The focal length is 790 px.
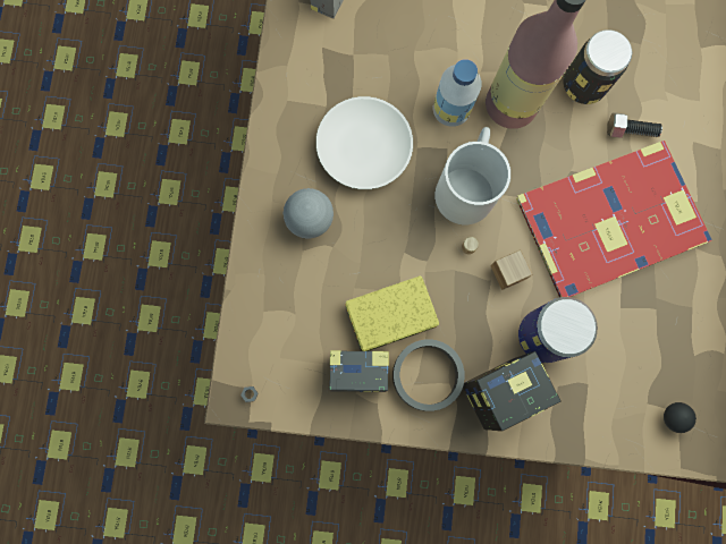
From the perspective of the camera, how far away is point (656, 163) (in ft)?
3.603

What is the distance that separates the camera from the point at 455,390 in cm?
102.2

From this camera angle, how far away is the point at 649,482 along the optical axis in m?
1.912

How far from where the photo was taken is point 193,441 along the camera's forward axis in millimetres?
1895

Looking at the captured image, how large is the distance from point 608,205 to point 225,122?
121.9cm

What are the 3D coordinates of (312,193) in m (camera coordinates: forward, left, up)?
(1.027, 0.066, 0.103)

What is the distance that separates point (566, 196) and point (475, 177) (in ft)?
0.417

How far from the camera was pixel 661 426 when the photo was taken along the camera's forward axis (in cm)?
104.6

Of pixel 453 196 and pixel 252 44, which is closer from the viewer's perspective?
pixel 453 196

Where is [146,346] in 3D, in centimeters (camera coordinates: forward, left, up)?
(193.3, 53.0, -18.2)

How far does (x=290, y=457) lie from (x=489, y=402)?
1061 millimetres

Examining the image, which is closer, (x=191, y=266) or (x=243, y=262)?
(x=243, y=262)

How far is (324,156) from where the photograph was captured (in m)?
1.080

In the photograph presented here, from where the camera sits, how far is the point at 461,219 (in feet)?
3.479

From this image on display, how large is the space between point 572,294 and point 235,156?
1.187 m

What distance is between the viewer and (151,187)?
2005 millimetres

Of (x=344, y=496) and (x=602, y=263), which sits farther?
(x=344, y=496)
